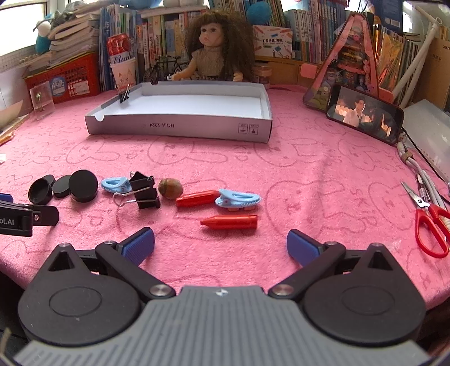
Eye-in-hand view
Input: Making a collage where they overlap and the real depth order is kept, which of the blue clip seen at (114, 184) or the doll seen at (214, 48) goes in front?
Output: The blue clip.
Input: Which way would you flick the black binder clip seen at (143, 190), left or right from the camera's view, to shrink its gap to the phone seen at (364, 113)?
Output: Right.
Input: Suppose the doll seen at (214, 48) and the brown nut seen at (169, 189) were aligned directly in front of the lens, one behind the other. Which would be hidden, the brown nut seen at (169, 189) or the doll seen at (214, 48)?
Output: The doll.
Input: From the camera's view, which way should the doll seen at (214, 48) not be slid if it is meant to get closer to the black binder clip seen at (143, 190) sideways: left or right?
Output: Right.
Input: If you listed the objects in the order a Hebrew reader scans a line, which comes last, the phone seen at (364, 113) or the doll seen at (214, 48)?
Output: The doll.
